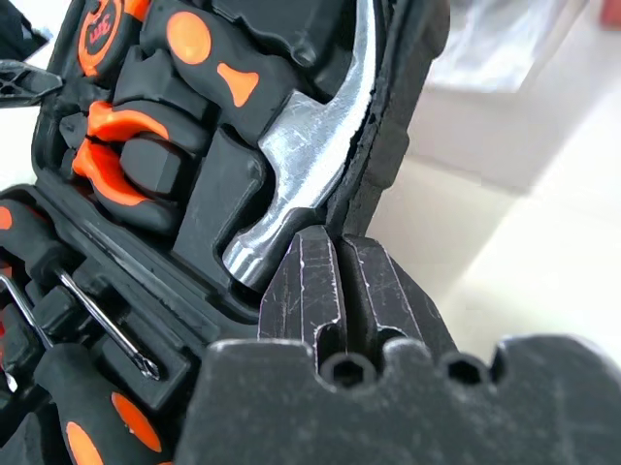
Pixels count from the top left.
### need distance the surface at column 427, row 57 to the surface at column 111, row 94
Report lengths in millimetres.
179 millimetres

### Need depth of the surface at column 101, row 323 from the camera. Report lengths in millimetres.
143 millimetres

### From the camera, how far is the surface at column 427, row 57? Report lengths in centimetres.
10.3 centimetres

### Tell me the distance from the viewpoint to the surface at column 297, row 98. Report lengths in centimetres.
11.9 centimetres

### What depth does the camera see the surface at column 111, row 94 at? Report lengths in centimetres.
21.0 centimetres

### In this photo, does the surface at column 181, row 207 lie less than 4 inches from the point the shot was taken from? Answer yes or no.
no

